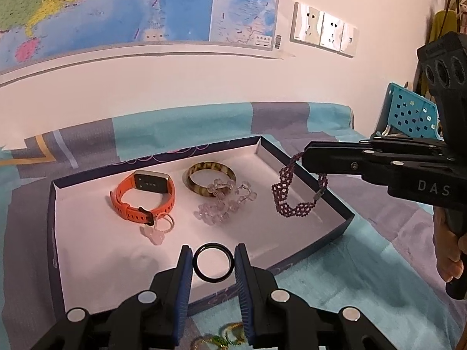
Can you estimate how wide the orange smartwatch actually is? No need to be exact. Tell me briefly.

The orange smartwatch: about 70 millimetres.

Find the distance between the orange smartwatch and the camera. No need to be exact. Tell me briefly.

Roughly 263 millimetres from the viewpoint.

